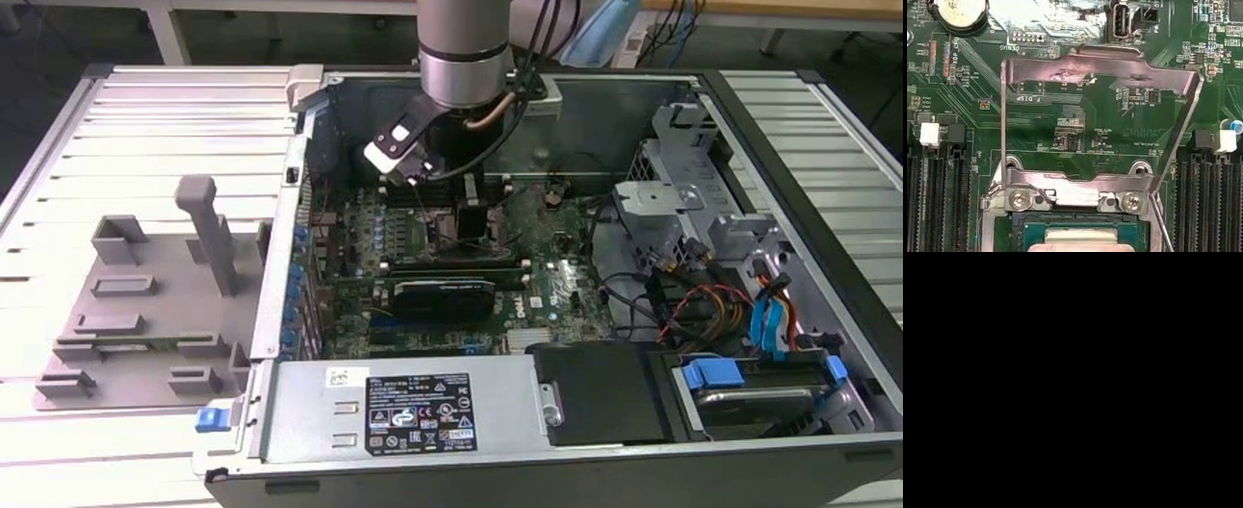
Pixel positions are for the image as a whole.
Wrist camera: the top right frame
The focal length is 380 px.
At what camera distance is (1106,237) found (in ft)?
0.49

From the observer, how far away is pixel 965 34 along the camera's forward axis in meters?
0.16

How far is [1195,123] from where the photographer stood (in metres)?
0.17

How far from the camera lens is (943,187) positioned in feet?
0.50

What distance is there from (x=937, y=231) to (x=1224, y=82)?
0.14 meters

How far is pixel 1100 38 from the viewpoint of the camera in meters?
0.17

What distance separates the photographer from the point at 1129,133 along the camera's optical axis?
0.17 m

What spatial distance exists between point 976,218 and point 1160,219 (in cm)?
7.7

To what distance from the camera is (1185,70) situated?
0.17 m

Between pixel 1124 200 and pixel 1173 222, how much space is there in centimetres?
2.6

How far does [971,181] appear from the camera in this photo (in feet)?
0.51

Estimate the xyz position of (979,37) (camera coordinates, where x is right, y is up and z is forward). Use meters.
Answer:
(-0.041, 0.038, 0.160)

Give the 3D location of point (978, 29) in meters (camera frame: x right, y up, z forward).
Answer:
(-0.041, 0.041, 0.160)

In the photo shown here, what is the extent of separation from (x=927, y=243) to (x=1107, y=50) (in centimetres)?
11.1

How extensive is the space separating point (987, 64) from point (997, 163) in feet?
0.14

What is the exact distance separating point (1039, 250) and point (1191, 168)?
0.07 meters

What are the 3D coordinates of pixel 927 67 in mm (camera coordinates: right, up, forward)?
(-62, 24, 157)

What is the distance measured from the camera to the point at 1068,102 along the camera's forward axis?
16.4 centimetres
